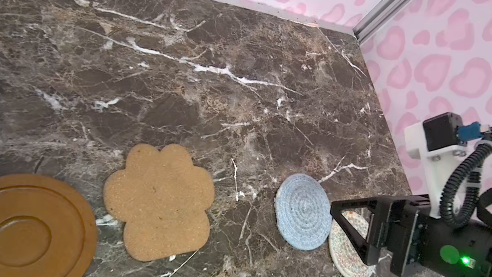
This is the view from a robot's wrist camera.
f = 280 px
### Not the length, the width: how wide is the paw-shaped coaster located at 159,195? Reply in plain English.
About 4.5 in, judging by the image.

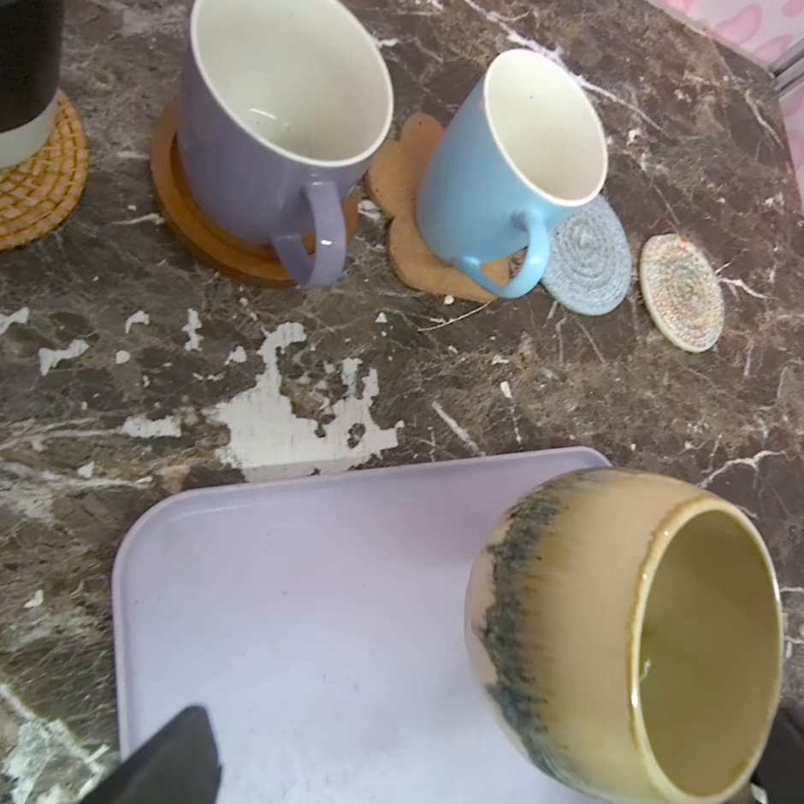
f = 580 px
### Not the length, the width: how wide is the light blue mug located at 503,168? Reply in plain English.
About 3.1 in, judging by the image.

